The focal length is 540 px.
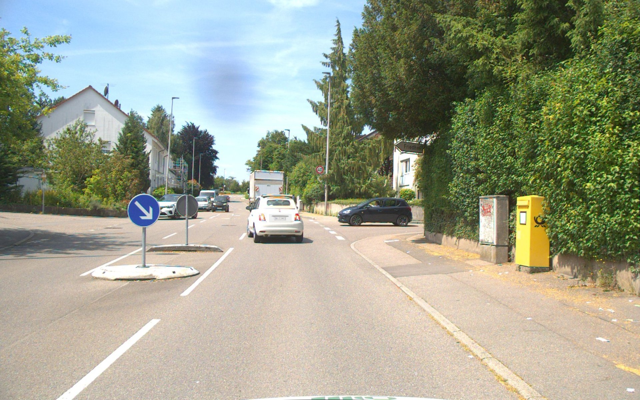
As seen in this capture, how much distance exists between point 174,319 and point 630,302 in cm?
585

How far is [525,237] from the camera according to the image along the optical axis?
31.9ft

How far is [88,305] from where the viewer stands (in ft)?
24.6

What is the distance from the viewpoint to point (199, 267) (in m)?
11.5

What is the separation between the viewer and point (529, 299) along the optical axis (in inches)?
296

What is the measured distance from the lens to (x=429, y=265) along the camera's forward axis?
1143 centimetres

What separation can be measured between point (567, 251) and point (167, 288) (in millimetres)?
6702

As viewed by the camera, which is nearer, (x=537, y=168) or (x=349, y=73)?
(x=537, y=168)

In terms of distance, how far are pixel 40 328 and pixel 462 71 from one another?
10.4 metres

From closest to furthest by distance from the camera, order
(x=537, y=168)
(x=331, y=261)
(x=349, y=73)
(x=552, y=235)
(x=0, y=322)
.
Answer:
(x=0, y=322) → (x=552, y=235) → (x=537, y=168) → (x=331, y=261) → (x=349, y=73)

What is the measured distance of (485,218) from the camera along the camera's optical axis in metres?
11.5

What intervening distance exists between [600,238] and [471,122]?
16.3 feet

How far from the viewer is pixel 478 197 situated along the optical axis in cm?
1238

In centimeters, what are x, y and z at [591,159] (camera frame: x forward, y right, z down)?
(810, 401, -54)

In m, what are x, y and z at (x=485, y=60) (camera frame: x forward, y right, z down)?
(10.74, 3.19, -2.58)

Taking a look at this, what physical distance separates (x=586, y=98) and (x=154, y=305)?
23.4 ft

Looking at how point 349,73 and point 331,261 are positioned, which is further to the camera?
point 349,73

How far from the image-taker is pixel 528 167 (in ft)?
32.9

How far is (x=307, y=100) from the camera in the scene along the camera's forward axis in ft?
152

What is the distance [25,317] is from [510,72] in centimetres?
866

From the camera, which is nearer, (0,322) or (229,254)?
(0,322)

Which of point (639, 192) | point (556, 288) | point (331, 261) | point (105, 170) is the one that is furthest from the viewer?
point (105, 170)

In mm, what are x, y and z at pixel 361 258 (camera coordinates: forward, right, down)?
(13351, 903, 1462)
